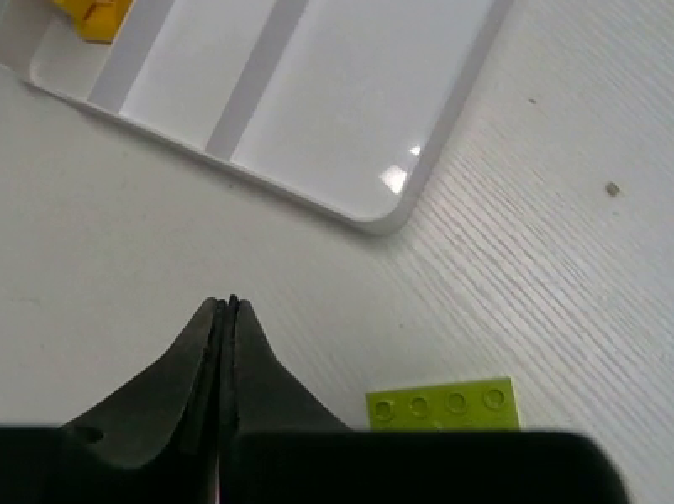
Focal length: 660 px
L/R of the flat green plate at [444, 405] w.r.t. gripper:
right
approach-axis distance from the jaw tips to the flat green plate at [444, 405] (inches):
1.7
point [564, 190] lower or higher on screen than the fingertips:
higher
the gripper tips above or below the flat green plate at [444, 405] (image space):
above
